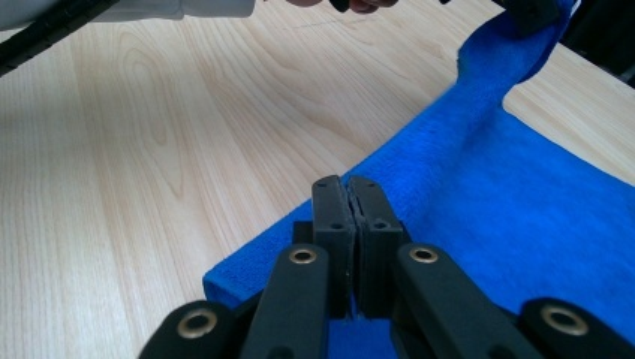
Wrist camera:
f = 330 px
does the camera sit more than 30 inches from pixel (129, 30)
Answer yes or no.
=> no
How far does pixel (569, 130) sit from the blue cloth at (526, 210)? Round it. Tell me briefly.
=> 5 inches
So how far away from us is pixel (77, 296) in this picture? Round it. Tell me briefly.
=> Its depth is about 6 inches.
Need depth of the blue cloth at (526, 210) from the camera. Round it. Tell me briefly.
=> The depth is 9 inches.
